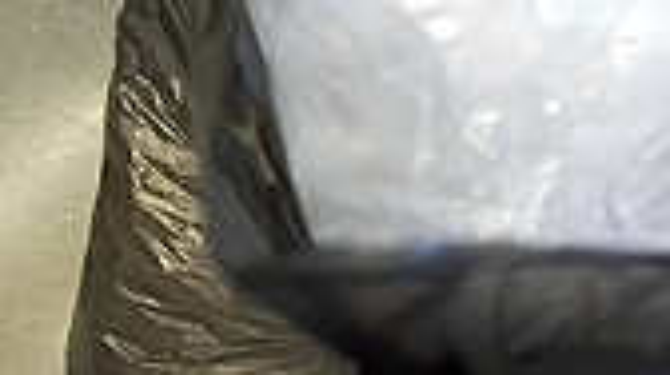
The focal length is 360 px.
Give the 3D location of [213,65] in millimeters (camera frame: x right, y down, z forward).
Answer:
(-48, -48, 144)

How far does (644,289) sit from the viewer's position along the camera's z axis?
0.145 m

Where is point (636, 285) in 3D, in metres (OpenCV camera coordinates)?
(0.122, 0.040, 0.146)

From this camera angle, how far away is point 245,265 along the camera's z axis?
13.0cm

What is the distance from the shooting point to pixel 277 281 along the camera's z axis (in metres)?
0.129

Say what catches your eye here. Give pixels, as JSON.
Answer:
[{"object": "trash bag", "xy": [165, 209]}]

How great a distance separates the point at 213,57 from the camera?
142 mm

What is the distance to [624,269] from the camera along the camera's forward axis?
15.2cm

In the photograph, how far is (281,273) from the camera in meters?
0.130

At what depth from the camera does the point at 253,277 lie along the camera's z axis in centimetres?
12.9

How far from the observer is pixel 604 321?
0.441 feet
